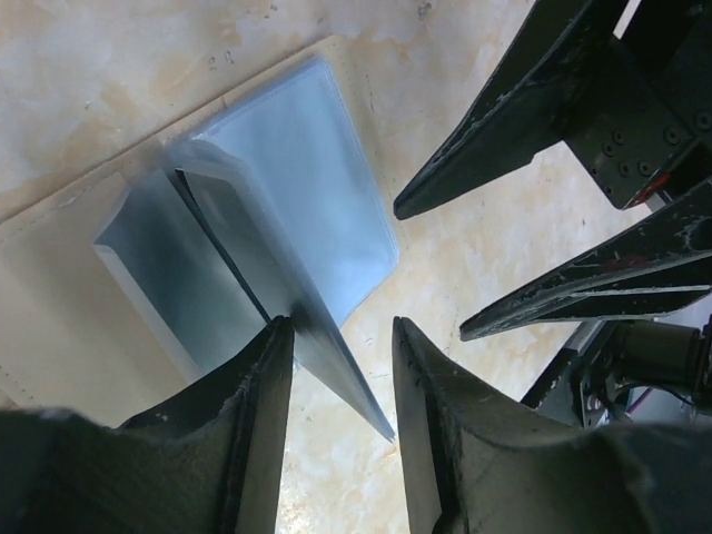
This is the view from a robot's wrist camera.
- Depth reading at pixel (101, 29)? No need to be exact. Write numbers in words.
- one hundred thirty-four millimetres
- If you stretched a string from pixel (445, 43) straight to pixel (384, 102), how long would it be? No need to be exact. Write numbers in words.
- fifty-eight millimetres
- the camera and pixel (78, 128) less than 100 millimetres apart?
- nope
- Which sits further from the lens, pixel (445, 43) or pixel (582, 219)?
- pixel (582, 219)
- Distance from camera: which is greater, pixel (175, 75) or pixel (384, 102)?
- pixel (384, 102)
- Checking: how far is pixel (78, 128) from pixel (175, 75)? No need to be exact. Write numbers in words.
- thirty-five millimetres
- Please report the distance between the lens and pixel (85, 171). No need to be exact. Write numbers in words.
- one hundred thirty-four millimetres
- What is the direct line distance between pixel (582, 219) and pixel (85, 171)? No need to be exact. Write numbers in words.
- three hundred seventy millimetres
